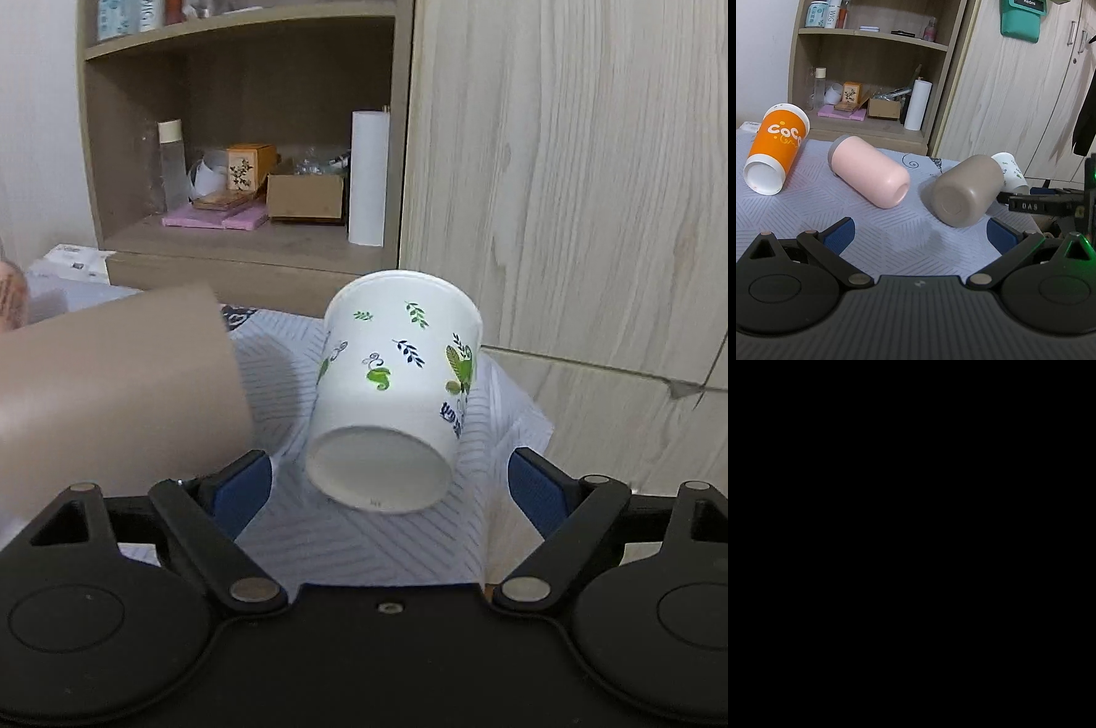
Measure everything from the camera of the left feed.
Measured across, the white paper cup seen at (398, 395) comes to 53 millimetres.
The wardrobe seen at (611, 142) and the white paper cup seen at (398, 395) are 347 millimetres apart.
Between the wardrobe seen at (611, 142) and the white paper cup seen at (398, 395), the more distant from the lens is the wardrobe.
In the real world, the longest dimension of the white paper cup seen at (398, 395) is about 95 millimetres.
